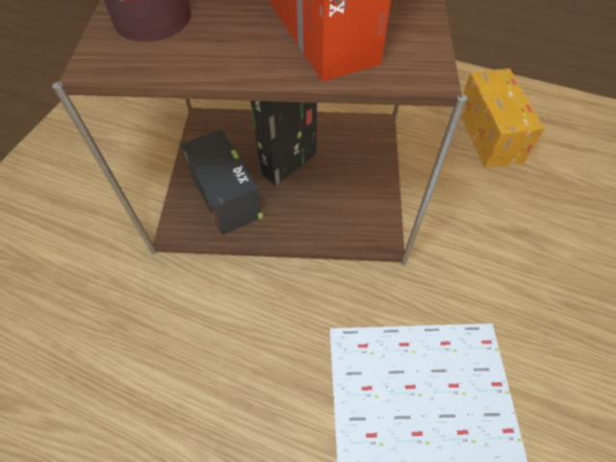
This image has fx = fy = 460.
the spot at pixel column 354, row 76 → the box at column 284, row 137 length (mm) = 242
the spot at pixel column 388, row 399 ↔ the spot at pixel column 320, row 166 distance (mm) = 360
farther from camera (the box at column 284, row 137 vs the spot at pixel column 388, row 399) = box at column 284, row 137
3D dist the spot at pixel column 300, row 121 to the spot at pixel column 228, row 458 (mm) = 435
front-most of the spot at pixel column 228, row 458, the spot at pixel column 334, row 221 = spot at pixel column 228, row 458
